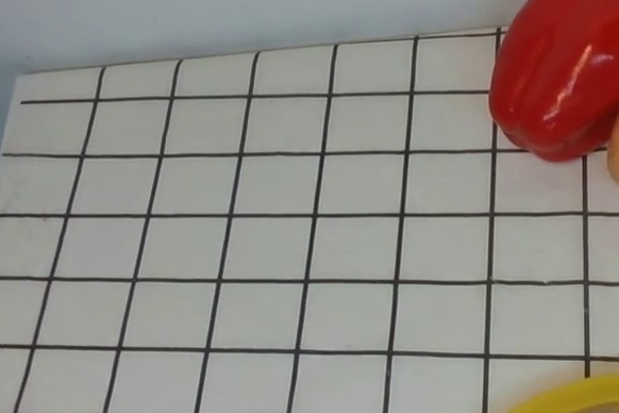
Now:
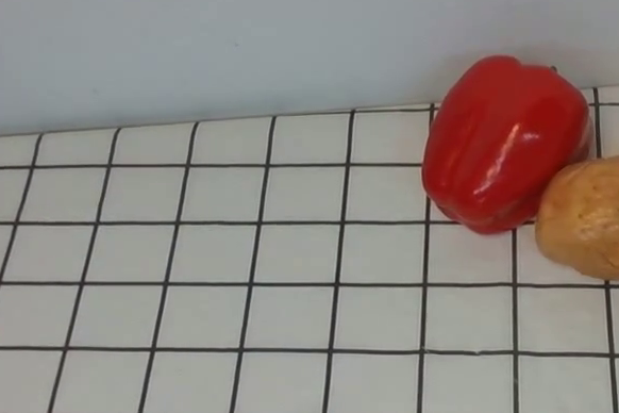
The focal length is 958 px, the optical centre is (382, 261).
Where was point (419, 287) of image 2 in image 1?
[486, 217]
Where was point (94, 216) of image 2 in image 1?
[158, 149]
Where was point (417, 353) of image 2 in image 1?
[484, 284]
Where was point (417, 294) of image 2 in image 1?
[484, 224]
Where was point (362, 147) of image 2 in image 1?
[426, 74]
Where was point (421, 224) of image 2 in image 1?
[488, 152]
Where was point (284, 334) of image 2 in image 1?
[349, 265]
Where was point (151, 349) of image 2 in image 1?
[217, 281]
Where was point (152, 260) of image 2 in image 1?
[216, 192]
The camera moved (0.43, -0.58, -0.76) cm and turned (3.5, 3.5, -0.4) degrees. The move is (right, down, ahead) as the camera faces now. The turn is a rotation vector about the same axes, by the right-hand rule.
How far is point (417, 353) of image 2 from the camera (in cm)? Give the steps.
Same point in image 1: (484, 284)
Lens distortion: small
Corrected for the turn = (484, 284) rotated by (-3.5, -3.5, 0.4) degrees = (425, 343)
Disparity in y = 343 - 353 = -10 px
Pixels from centre = 343 - 261 = 82 px
Depth = (focal length × move down - pixels from centre × move ahead) / disparity = (958 × (-0.58) - 82 × (-0.76)) / (-10) = (-555.64 - (-62.32)) / (-10) = -493.32 / (-10) = 49.3 cm
